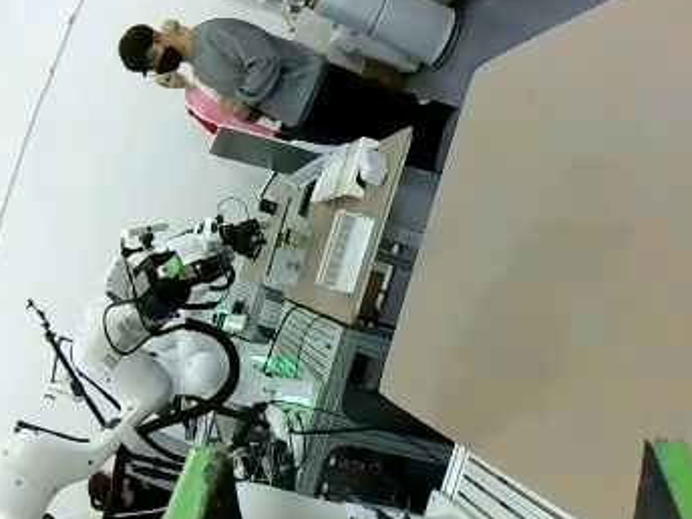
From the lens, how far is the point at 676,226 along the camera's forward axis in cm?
61.7

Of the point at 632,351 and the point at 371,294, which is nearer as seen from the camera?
the point at 632,351

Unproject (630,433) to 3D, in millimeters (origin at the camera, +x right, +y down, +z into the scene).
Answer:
(246, 153, 590)

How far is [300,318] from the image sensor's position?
98.18 inches

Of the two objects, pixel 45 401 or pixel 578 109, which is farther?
pixel 45 401

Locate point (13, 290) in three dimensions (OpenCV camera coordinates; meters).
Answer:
(-1.870, 0.171, 3.806)

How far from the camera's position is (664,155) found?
66.4cm

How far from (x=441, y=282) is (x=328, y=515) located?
1.279 feet

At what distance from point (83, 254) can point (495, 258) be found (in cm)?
338.2

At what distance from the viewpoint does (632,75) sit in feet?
2.49

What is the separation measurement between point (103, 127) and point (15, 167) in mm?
550

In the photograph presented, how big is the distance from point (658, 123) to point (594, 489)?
1.217 feet

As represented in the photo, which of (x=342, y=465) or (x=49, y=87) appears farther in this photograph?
(x=49, y=87)

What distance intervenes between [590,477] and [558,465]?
0.06 m

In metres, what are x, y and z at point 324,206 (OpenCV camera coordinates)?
(-0.075, -0.185, 2.532)

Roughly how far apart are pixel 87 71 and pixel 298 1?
1268mm

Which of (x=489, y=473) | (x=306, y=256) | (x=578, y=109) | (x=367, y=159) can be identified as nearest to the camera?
(x=578, y=109)

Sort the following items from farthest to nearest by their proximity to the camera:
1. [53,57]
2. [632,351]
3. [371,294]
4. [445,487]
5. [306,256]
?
[53,57] > [306,256] > [371,294] > [445,487] > [632,351]

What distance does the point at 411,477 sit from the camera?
241.4cm

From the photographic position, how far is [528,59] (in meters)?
1.05

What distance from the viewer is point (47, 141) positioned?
3.80 m

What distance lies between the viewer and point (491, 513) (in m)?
1.02

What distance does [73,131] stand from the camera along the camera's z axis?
3840 millimetres
